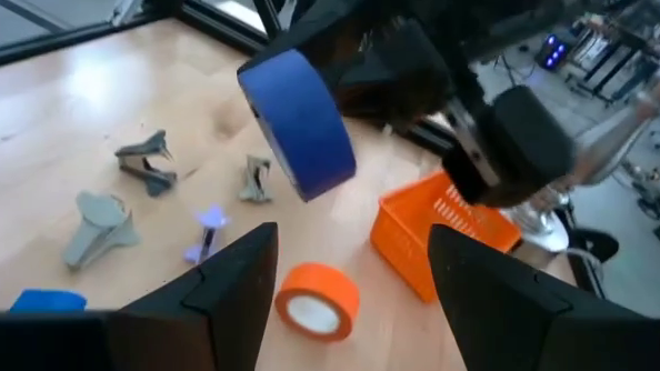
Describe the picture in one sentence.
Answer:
A robot arm holds a blue roll of tape above a wooden table with an orange tape roll, an orange basket and several small staple-remover-like items on it.
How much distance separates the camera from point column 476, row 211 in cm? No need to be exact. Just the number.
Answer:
43
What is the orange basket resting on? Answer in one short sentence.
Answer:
The orange basket is on the wooden table.
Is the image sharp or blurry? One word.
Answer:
Blurry
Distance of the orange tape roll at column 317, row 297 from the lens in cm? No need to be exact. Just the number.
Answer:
25
